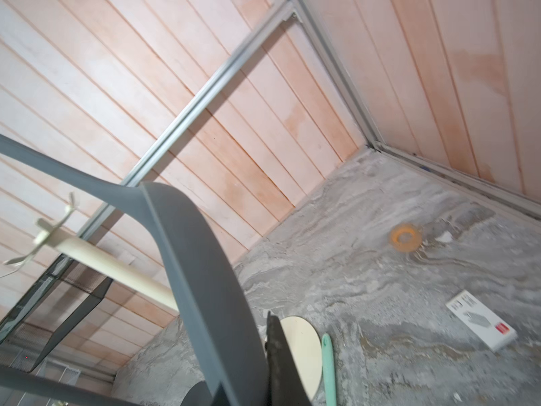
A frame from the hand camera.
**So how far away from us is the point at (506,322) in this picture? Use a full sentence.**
From the lens, the point at (506,322) is about 27.9 centimeters away.

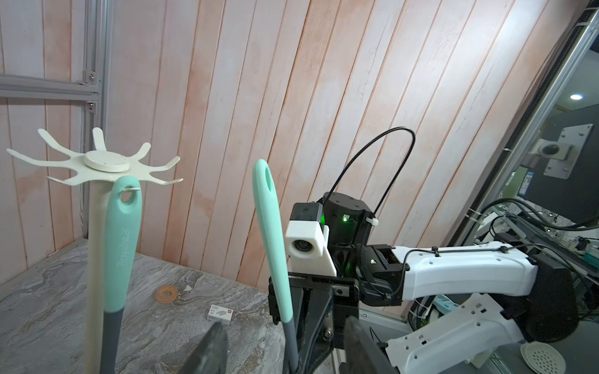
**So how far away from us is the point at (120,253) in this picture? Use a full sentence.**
From the lens, the point at (120,253) is about 15.8 centimeters away.

